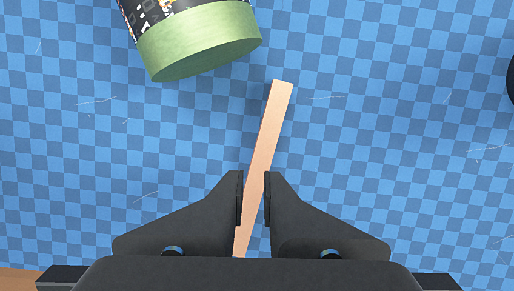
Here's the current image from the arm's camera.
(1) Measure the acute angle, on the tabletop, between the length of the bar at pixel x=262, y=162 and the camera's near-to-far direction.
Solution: approximately 12°
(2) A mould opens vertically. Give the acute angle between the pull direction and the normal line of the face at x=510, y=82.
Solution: approximately 90°
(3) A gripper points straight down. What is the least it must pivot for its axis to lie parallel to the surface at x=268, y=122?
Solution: approximately 90°
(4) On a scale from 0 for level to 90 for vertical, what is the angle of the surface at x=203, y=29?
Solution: approximately 15°
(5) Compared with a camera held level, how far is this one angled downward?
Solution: approximately 78°
